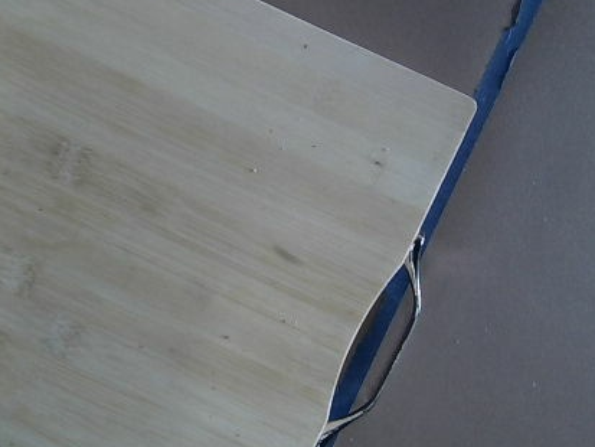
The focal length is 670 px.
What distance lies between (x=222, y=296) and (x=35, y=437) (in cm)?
11.3

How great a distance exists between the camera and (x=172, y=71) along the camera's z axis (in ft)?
0.988

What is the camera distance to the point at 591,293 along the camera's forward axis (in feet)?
1.065

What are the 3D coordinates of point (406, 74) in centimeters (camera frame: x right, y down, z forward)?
(4.9, -6.8, 30.4)

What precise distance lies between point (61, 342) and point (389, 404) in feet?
0.523

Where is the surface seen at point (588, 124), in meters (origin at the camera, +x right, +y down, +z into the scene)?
(0.136, -0.046, 0.318)

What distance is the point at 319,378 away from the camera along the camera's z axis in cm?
31.2

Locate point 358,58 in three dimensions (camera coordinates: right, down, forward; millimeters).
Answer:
(27, -75, 303)

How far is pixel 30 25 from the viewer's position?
298 millimetres

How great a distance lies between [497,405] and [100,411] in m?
0.190

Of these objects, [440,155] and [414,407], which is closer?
[440,155]

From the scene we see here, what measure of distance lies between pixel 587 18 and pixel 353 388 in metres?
0.205

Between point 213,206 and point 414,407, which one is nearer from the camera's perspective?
point 213,206

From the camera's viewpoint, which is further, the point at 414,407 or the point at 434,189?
the point at 414,407

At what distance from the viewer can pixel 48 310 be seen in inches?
12.06

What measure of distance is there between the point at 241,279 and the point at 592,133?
0.178 metres

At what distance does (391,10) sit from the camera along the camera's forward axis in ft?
1.020

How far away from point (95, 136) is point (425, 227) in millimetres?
160

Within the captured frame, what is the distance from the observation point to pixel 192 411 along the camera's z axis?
311 millimetres

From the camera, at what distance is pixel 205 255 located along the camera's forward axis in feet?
1.005

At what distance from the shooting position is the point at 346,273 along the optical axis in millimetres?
309
